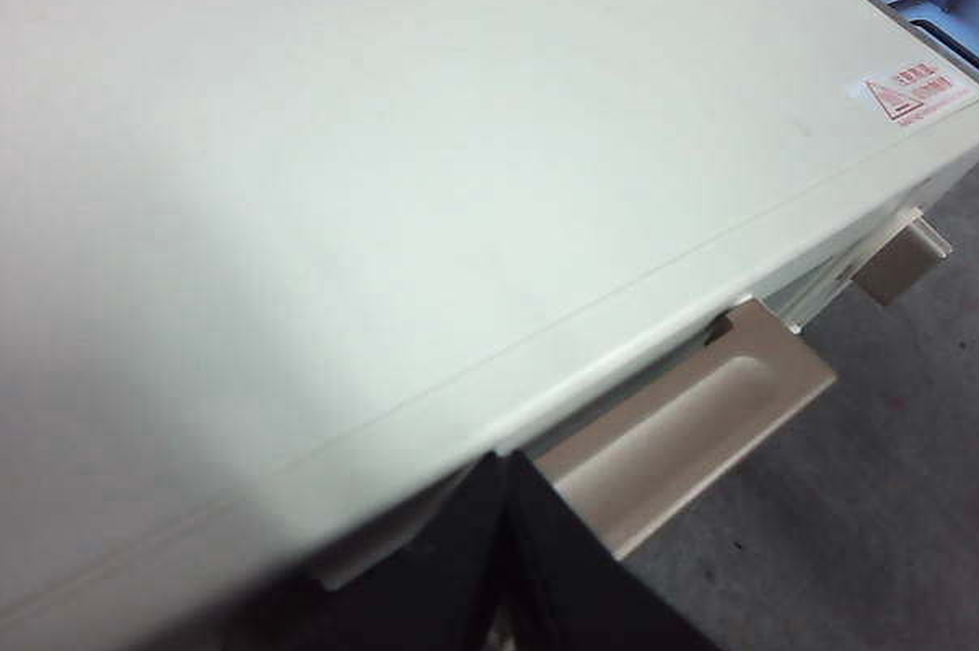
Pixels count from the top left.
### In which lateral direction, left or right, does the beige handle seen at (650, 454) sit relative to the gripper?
right

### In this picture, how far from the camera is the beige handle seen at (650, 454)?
14 cm

